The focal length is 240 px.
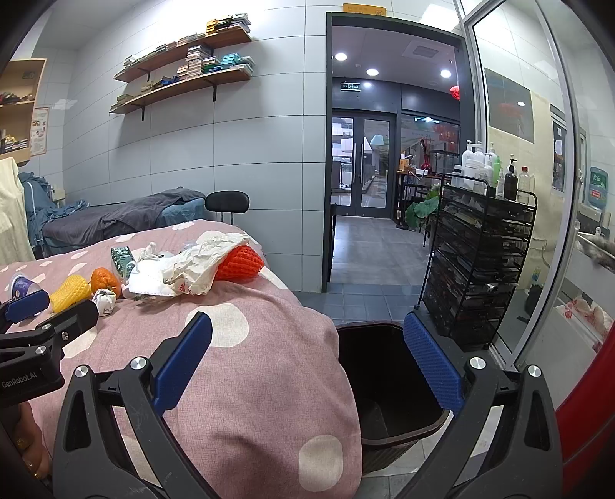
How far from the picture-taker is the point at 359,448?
0.654 ft

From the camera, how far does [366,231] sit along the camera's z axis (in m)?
3.634

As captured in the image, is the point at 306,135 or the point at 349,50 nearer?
the point at 306,135

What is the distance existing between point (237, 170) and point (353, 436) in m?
1.492

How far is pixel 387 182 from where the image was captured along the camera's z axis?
422.8 centimetres

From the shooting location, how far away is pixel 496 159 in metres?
0.798

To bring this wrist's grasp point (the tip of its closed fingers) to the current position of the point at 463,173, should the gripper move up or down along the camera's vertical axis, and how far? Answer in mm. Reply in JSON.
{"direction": "up", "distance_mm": 427}

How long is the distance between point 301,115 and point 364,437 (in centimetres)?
153.6

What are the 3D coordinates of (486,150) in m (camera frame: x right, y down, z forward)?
(1.151, -0.636, 1.116)

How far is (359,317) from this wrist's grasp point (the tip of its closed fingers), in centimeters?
134.1

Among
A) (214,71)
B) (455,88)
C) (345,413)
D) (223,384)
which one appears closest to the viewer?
(223,384)

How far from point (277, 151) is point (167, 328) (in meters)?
1.329

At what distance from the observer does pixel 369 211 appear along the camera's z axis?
4.475 metres

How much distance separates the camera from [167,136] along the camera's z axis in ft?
4.462

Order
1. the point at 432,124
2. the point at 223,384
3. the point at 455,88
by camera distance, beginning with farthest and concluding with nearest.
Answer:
1. the point at 432,124
2. the point at 455,88
3. the point at 223,384

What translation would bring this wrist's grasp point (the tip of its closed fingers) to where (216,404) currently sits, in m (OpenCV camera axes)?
(-0.073, 0.086, 0.017)

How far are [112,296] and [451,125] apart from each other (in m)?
5.144

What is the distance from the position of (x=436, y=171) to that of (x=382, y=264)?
270.7 centimetres

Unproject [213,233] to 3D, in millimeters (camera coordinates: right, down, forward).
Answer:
(-220, -34, 511)

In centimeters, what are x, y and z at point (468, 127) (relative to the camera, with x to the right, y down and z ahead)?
(107.2, -81.4, 116.9)

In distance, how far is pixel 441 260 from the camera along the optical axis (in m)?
1.185

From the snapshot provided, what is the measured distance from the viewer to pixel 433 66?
2535mm

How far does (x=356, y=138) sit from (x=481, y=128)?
3201mm

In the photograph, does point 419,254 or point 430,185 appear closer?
point 419,254

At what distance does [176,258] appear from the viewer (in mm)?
328

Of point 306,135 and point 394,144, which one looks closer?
point 306,135

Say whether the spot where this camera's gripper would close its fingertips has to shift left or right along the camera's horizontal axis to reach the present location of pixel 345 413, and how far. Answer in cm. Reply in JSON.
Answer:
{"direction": "right", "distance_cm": 4.0}
